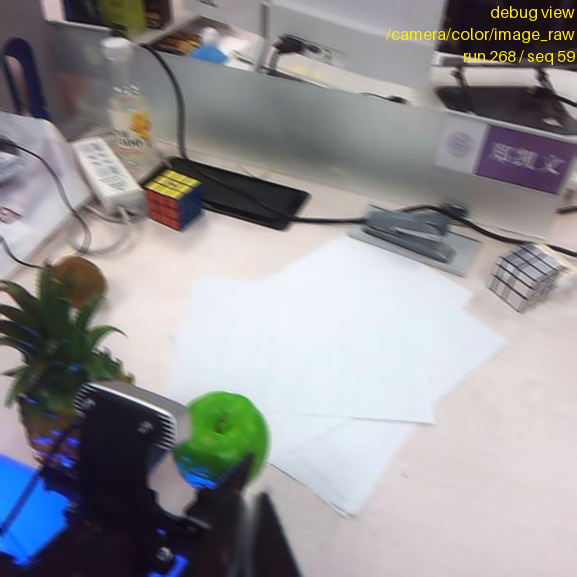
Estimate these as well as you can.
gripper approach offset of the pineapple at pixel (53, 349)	26.1 cm
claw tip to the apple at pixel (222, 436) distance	35.0 cm
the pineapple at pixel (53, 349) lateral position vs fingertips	left: 18.2 cm
